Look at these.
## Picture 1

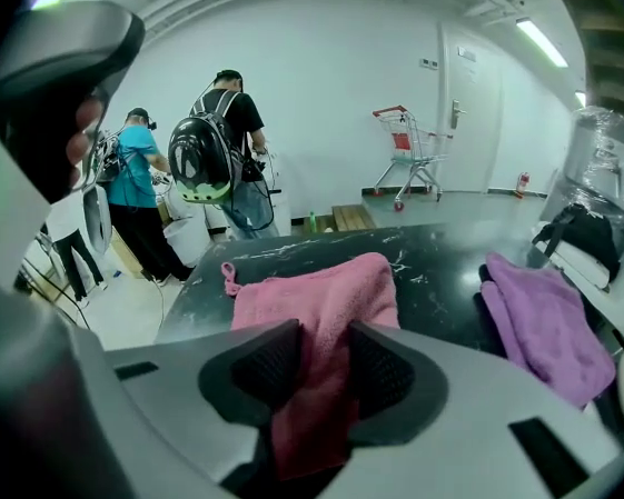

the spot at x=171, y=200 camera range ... 1.44 m
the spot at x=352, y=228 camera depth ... 1.50 m
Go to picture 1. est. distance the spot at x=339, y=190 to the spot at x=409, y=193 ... 0.85 m
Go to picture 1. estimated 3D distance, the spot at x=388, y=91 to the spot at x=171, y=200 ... 2.42 m
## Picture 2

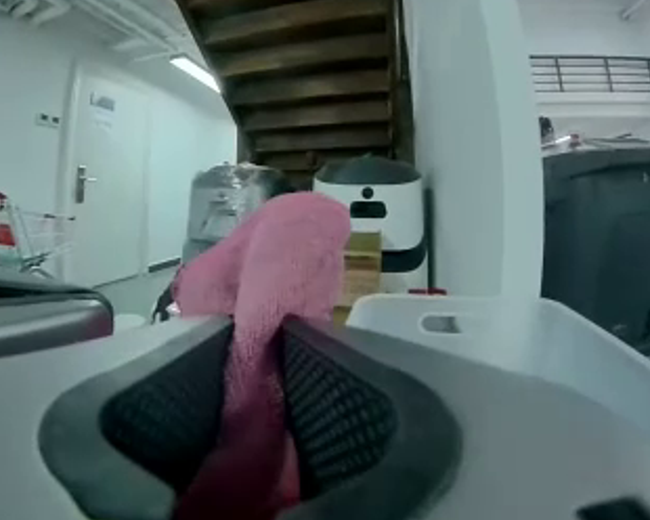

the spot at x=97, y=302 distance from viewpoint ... 0.10 m
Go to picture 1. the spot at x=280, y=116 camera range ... 1.32 m
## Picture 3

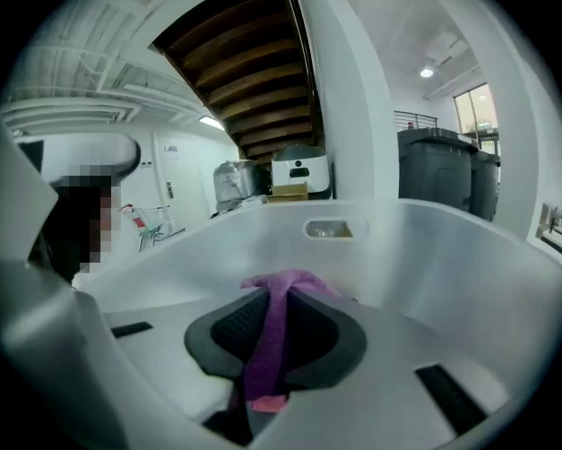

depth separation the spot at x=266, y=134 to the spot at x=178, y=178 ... 0.40 m
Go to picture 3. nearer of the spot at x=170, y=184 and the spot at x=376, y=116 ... the spot at x=376, y=116
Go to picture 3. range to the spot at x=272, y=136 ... 1.81 m
